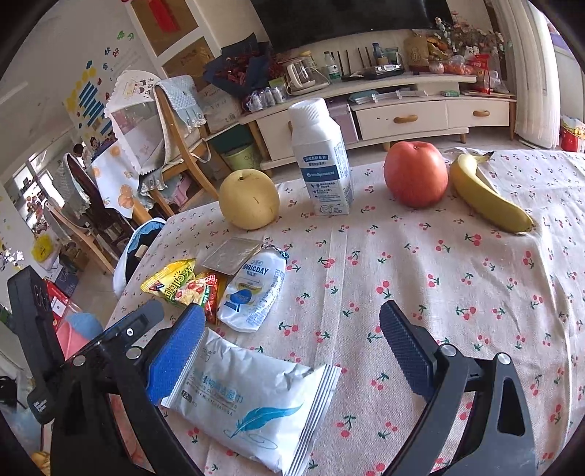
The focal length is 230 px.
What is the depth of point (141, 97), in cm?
79.3
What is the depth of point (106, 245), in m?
1.417
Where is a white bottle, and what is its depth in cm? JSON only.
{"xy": [317, 141], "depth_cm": 20.5}
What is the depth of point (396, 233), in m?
0.216
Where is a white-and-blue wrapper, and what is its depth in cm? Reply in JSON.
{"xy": [265, 407], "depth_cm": 12.3}
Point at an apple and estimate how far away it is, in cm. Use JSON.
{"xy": [248, 195], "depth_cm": 26.6}
